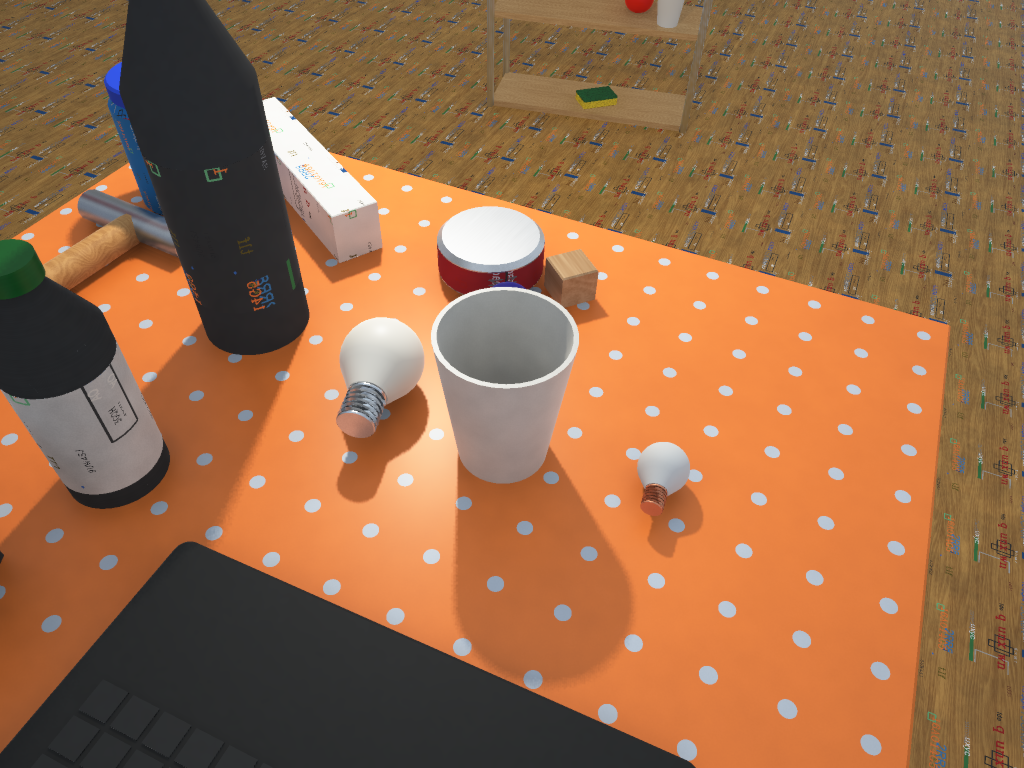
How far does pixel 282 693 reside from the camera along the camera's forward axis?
380 millimetres

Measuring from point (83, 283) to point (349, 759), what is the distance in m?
0.440

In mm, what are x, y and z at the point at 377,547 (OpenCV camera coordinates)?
(-78, 95, 451)

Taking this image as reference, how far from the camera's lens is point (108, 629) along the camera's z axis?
0.400 m

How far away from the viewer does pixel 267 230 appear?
0.498 metres

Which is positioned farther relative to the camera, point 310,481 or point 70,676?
point 310,481

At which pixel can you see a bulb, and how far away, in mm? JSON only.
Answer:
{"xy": [376, 372], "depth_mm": 487}

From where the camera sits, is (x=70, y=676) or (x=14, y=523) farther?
(x=14, y=523)

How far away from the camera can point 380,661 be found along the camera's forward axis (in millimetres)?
392

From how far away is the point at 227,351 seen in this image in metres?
0.558

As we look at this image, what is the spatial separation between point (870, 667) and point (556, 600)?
0.169 meters

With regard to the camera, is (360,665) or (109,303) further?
(109,303)

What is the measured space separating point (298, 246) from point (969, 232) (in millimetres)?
1747

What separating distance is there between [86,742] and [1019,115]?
2.683 meters

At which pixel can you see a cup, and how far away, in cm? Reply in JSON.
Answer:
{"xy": [504, 354], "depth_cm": 48.7}

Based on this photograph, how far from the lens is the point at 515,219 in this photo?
620mm

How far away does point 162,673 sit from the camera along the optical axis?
38.5cm

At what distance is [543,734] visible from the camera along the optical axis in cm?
36.9

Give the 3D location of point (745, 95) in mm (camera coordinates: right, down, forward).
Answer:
(690, -853, 2283)
